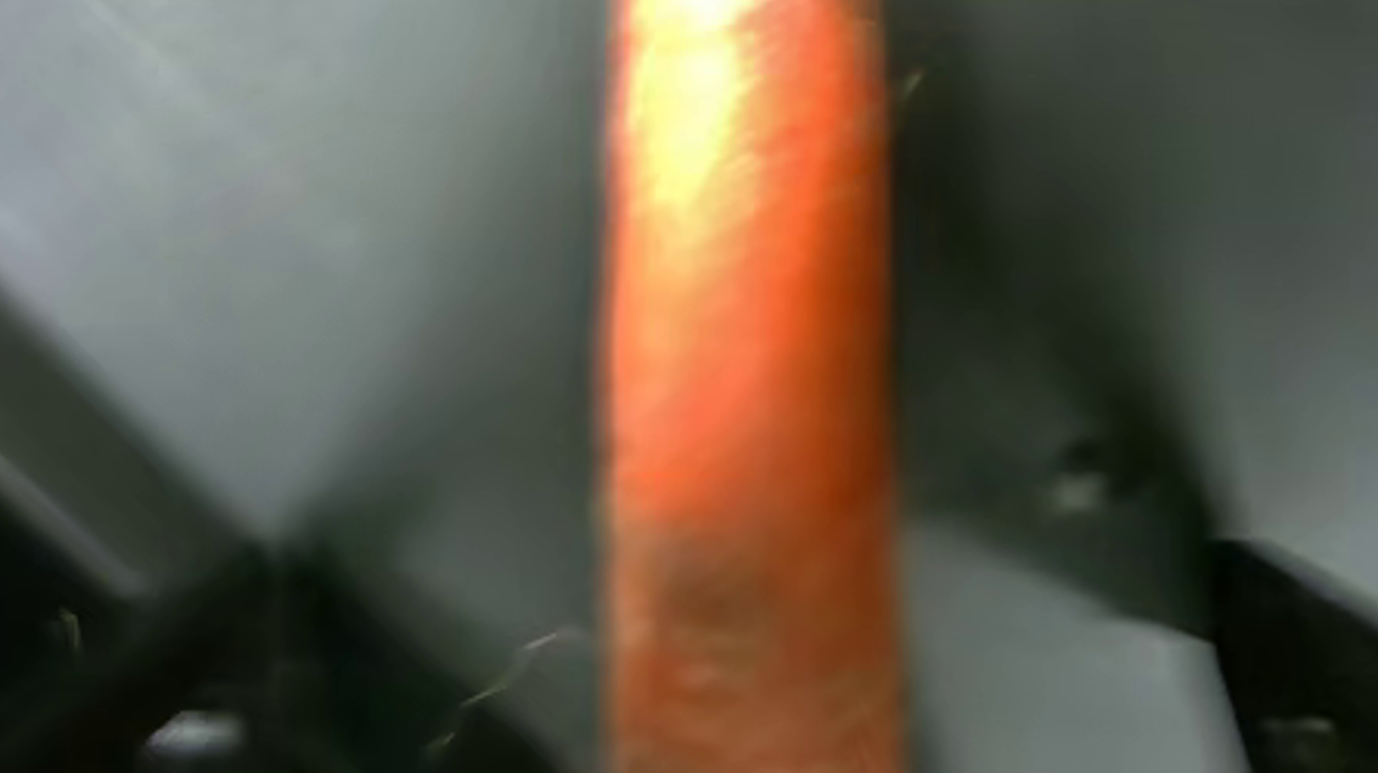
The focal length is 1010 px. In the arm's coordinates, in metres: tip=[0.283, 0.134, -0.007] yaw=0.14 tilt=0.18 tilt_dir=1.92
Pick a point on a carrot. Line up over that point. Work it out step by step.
Carrot: pixel (792, 277)
Going straight down, the gripper lands at: (747, 567)
Error right in the picture ≈ 0.004 m
Error up in the picture ≈ 0.036 m
Picture right, in the arm's axes = (cos(yaw), sin(yaw)) = (cos(0.14), sin(0.14)) = (0.990, 0.140)
Picture up, in the arm's axes = (-sin(yaw), cos(yaw)) = (-0.140, 0.990)
Move = error right · picture right + error up · picture up = 0.004 · (0.990, 0.140) + 0.036 · (-0.140, 0.990) = (-0.001, 0.036) m
Target = tip + move = (0.283, 0.134) + (-0.001, 0.036) = (0.282, 0.170) m
Length of the move = √((-0.001)² + 0.036²) = 0.036 m
Lined up before the move (within 0.02 m)? 0.036 ≥ 0.02, so no
